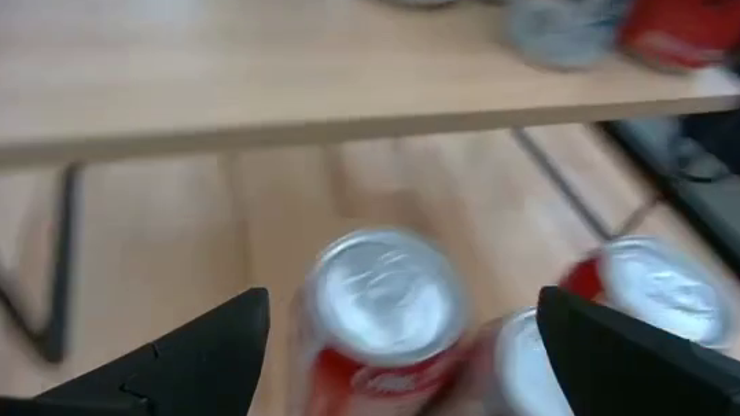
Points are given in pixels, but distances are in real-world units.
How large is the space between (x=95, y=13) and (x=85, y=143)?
7.4cm

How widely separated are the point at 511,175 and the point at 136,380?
0.389m

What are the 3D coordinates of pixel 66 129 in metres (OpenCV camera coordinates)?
(-0.100, -0.026, 0.145)

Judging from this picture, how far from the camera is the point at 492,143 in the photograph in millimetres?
438

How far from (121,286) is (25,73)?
5.79 inches

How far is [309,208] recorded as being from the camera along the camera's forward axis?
33.6cm

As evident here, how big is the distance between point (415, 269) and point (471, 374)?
0.141 ft

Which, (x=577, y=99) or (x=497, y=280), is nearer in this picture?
(x=577, y=99)

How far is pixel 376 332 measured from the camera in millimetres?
141

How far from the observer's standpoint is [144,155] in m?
0.160

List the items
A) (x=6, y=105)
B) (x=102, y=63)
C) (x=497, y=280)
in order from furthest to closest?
(x=497, y=280) > (x=102, y=63) > (x=6, y=105)

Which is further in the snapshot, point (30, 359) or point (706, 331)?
point (30, 359)

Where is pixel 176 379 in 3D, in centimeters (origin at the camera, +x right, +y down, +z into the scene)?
(-2.8, 2.5, 6.3)

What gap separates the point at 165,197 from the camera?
0.315m

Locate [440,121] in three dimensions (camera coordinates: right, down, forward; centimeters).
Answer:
(3.1, -3.8, 19.7)

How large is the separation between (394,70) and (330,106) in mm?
45

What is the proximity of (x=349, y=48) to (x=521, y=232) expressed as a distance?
220 mm

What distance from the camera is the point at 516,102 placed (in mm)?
212

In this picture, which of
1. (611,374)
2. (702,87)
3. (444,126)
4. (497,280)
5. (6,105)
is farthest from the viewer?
(497,280)

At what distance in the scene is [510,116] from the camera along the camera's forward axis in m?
0.209

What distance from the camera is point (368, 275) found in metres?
0.155

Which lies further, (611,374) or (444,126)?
(444,126)

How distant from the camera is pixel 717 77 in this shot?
0.905 ft
